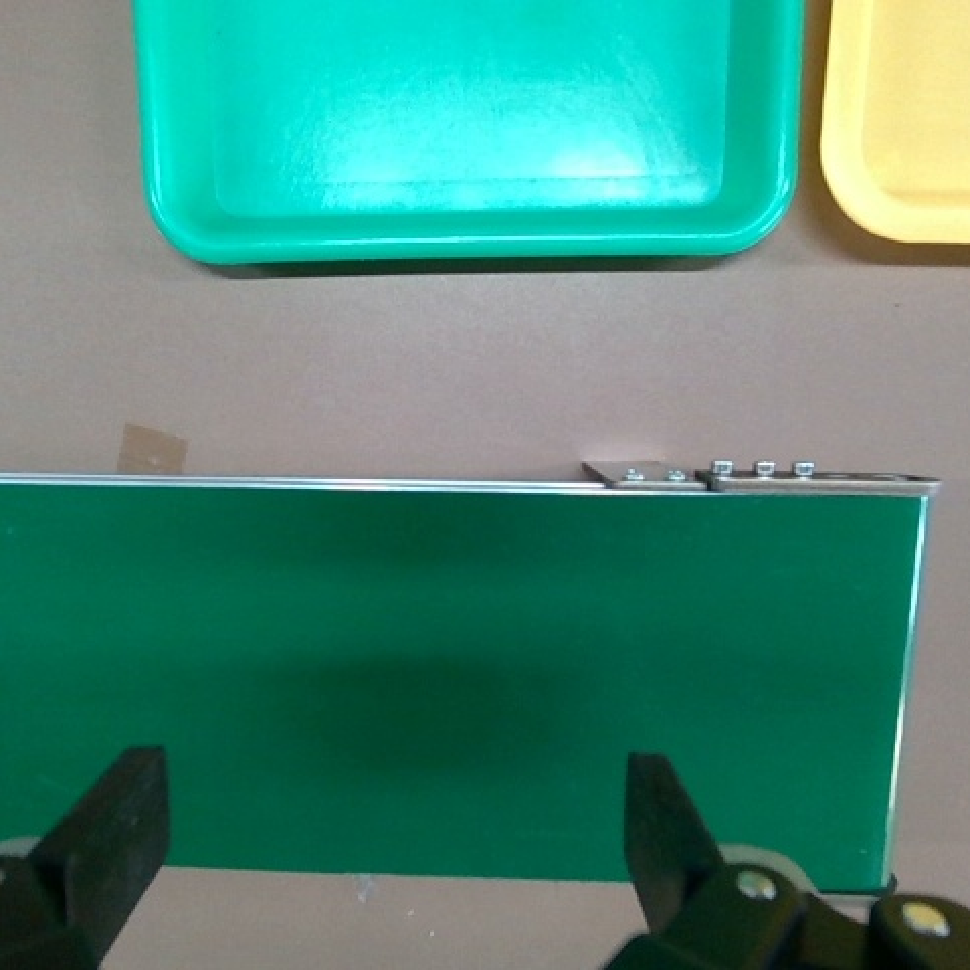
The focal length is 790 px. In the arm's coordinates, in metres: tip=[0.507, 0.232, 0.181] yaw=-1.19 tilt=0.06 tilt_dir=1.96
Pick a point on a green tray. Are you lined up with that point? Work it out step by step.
Green tray: pixel (318, 130)
Where the gripper would land: (441, 618)
Error right in the picture ~ -0.054 m
Error up in the picture ~ 0.188 m
Picture right, in the arm's axes = (cos(yaw), sin(yaw)) = (cos(-1.19), sin(-1.19)) = (0.372, -0.928)
Picture up, in the arm's axes = (-sin(yaw), cos(yaw)) = (0.928, 0.372)
Move = error right * picture right + error up * picture up = -0.054 * (0.372, -0.928) + 0.188 * (0.928, 0.372) = (0.154, 0.120) m
New position = tip + move = (0.507, 0.232) + (0.154, 0.120) = (0.661, 0.352) m
Distance to move = sqrt(0.154**2 + 0.120**2) = 0.195 m
Lined up (within 0.02 m)? 0.195 >= 0.02, so no
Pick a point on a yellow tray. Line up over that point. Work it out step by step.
Yellow tray: pixel (960, 102)
Where the gripper would land: (441, 618)
Error right in the picture ~ 0.205 m
Error up in the picture ~ 0.194 m
Picture right, in the arm's axes = (cos(yaw), sin(yaw)) = (cos(-1.19), sin(-1.19)) = (0.372, -0.928)
Picture up, in the arm's axes = (-sin(yaw), cos(yaw)) = (0.928, 0.372)
Move = error right * picture right + error up * picture up = 0.205 * (0.372, -0.928) + 0.194 * (0.928, 0.372) = (0.256, -0.118) m
New position = tip + move = (0.507, 0.232) + (0.256, -0.118) = (0.763, 0.114) m
Distance to move = sqrt(0.256**2 + (-0.118)**2) = 0.282 m
Lined up before moving (within 0.02 m)? 0.282 >= 0.02, so no
